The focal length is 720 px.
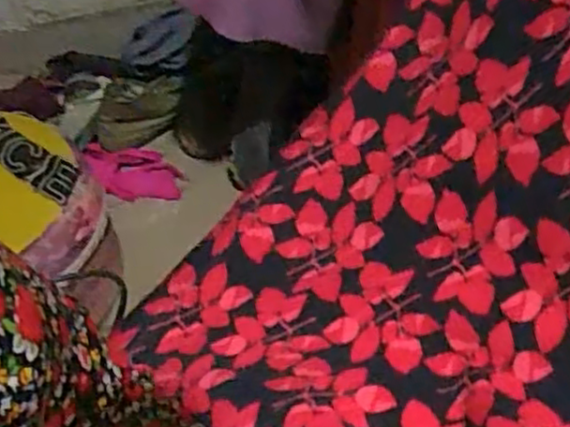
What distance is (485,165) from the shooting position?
354 mm

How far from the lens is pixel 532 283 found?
32.9 centimetres

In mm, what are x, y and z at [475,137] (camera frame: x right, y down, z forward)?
(95, -38, 356)

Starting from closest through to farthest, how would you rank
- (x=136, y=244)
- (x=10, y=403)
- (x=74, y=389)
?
(x=10, y=403)
(x=74, y=389)
(x=136, y=244)

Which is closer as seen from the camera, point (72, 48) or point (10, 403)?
point (10, 403)

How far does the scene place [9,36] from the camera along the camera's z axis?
1022 millimetres

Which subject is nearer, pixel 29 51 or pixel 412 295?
pixel 412 295

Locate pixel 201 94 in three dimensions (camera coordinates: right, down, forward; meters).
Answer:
(-0.117, -0.166, 1.005)

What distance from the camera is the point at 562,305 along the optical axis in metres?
0.32

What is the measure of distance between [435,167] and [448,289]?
6.4 centimetres

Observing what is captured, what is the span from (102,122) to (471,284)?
0.78 metres

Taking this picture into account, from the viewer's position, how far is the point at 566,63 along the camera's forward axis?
12.46 inches

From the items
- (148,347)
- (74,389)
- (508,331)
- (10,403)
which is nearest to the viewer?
(10,403)

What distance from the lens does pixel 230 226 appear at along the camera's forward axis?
435mm

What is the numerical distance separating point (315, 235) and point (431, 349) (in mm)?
97

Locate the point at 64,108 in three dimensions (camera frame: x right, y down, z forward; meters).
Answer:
(-0.313, -0.149, 1.026)

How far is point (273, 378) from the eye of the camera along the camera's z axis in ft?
1.19

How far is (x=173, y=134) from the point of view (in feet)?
3.36

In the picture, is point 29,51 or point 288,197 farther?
point 29,51

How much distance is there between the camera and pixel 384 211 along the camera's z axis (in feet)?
1.30

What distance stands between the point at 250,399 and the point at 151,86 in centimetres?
73.7

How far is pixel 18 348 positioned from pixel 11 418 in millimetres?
23

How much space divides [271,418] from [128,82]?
0.77m
